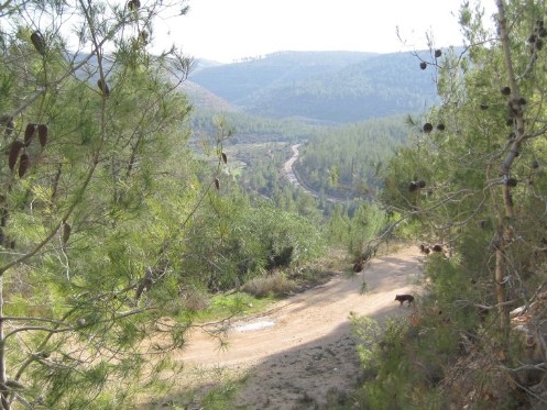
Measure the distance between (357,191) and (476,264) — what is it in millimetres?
1045

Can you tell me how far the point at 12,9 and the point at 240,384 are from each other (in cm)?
295

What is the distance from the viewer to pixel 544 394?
3112mm

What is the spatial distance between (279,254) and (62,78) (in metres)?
12.0

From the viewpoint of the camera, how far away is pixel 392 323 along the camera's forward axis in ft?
19.6

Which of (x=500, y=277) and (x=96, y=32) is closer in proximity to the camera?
(x=96, y=32)

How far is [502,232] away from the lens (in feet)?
10.6

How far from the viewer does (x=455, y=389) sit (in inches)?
156

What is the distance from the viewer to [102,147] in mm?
3245

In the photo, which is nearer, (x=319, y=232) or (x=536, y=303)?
(x=536, y=303)

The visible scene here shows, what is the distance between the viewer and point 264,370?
27.6 ft

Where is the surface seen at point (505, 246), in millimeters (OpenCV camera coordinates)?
(1380, 249, 3202)

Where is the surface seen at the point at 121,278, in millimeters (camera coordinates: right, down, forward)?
(-946, 460, 3458)

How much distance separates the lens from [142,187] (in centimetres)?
362

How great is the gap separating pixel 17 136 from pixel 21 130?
82mm

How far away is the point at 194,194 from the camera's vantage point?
3.98 meters

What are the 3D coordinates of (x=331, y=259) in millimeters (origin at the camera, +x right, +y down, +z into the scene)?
(1658, 1563, 15486)

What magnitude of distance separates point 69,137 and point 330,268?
40.4 feet

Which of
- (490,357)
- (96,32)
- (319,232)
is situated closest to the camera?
(96,32)

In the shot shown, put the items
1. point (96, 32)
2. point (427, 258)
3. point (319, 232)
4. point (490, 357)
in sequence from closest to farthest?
point (96, 32) → point (490, 357) → point (427, 258) → point (319, 232)

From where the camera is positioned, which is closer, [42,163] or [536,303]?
[42,163]

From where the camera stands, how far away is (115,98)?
10.2 feet

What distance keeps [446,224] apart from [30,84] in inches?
98.2
